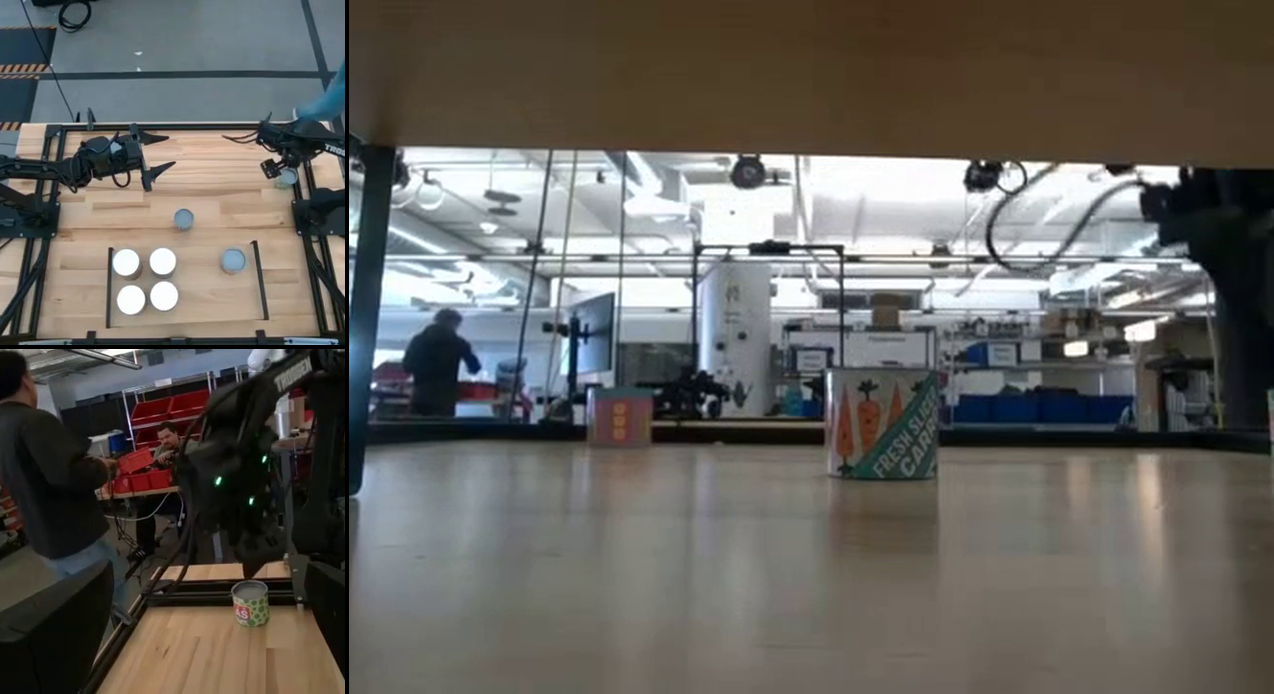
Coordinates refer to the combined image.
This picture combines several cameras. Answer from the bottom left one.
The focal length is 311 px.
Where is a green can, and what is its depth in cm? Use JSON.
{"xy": [250, 603], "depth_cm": 53.0}
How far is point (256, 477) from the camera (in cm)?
40.8
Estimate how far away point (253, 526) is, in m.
0.424
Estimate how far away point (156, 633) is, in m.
0.569
